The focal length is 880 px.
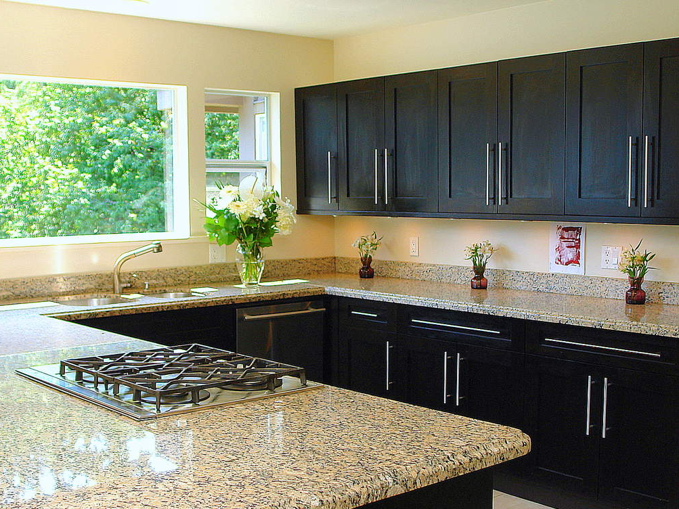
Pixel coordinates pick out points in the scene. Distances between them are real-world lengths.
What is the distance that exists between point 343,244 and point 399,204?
3.03ft

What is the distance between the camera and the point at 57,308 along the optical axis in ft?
13.0

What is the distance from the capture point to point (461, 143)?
447 centimetres

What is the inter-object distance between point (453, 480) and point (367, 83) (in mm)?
3335

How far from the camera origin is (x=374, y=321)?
179 inches

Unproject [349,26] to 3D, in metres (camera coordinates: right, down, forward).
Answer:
(0.06, -1.31, 5.11)

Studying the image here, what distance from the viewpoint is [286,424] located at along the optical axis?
1.93 metres

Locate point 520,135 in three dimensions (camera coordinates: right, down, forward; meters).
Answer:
(0.86, -0.56, 4.20)

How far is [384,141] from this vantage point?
4865mm

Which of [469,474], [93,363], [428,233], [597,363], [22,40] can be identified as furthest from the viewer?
[428,233]

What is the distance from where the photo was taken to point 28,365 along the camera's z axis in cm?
257

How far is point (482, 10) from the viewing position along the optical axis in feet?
15.4

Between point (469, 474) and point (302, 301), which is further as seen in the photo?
point (302, 301)

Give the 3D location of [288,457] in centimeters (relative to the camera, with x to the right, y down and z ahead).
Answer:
(-10, 39, 167)

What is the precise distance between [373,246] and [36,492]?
13.0 ft

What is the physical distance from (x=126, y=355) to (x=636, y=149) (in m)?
2.34

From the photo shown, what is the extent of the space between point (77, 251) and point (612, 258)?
269 centimetres

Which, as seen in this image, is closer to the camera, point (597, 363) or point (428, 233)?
point (597, 363)

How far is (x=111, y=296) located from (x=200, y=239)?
2.53 feet

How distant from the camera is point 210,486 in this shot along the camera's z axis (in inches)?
58.9

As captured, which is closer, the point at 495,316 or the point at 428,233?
the point at 495,316

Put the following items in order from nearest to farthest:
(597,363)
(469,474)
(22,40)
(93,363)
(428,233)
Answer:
(469,474)
(93,363)
(597,363)
(22,40)
(428,233)

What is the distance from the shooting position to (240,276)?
4857 millimetres
